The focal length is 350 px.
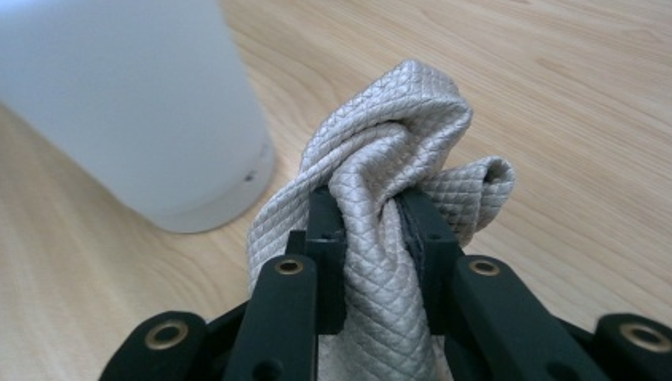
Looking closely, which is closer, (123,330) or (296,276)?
(296,276)

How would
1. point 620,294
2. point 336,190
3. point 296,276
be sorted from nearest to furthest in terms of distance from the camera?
point 296,276 → point 336,190 → point 620,294

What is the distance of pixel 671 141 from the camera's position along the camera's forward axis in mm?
176

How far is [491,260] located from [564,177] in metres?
0.132

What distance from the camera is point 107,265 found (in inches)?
6.94

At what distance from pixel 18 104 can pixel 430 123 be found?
119mm

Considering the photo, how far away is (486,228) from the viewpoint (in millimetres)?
163

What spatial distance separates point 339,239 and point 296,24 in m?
0.240

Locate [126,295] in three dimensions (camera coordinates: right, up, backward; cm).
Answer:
(-10.1, -5.1, -16.6)

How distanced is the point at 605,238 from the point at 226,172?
17.3 centimetres

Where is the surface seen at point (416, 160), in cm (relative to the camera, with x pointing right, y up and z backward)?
(2.2, 0.8, -9.3)

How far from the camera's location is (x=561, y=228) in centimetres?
15.9

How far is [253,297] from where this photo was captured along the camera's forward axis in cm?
6.1

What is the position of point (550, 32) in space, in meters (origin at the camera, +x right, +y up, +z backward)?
(0.143, 0.106, -0.230)

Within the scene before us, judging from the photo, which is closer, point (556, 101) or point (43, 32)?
point (43, 32)

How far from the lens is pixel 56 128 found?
109mm

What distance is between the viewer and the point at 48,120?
0.347ft

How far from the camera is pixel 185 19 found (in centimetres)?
10.8

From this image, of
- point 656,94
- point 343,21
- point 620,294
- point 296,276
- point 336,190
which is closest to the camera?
point 296,276

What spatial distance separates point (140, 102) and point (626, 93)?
0.244 m

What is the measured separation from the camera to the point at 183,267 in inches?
6.73

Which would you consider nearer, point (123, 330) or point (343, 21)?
point (123, 330)
